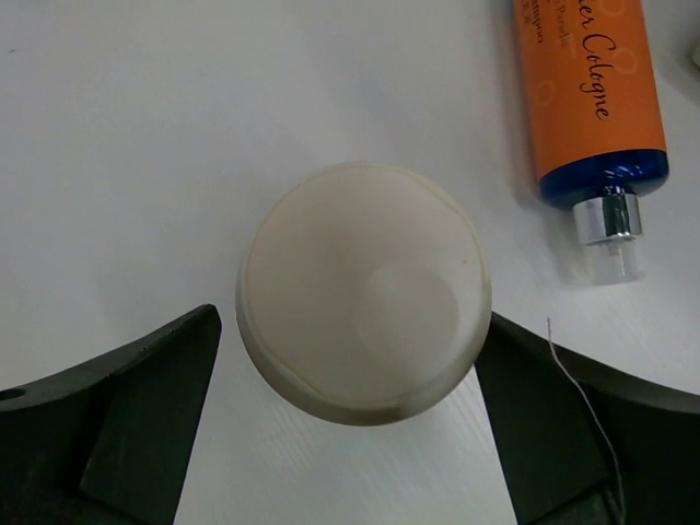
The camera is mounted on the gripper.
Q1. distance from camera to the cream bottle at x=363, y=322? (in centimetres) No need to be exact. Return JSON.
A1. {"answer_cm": 8}

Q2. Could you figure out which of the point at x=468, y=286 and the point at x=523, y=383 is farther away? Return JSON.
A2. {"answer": "point at x=523, y=383"}

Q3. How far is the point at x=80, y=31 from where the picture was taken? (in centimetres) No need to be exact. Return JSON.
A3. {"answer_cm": 26}

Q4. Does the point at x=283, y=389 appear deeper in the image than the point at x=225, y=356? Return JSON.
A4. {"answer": false}

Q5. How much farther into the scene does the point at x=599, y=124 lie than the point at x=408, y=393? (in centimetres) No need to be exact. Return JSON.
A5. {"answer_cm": 11}

